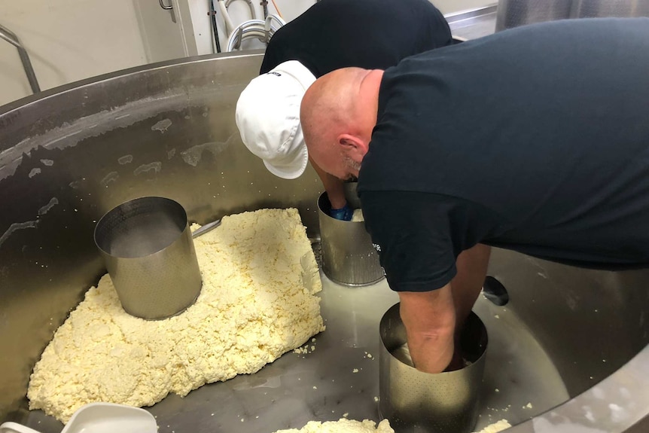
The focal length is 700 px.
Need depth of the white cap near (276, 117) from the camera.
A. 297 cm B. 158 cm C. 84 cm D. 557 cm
B
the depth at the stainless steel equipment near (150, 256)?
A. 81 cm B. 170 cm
B
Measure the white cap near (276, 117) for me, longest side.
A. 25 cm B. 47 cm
A
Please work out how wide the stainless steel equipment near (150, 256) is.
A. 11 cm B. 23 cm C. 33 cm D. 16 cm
B
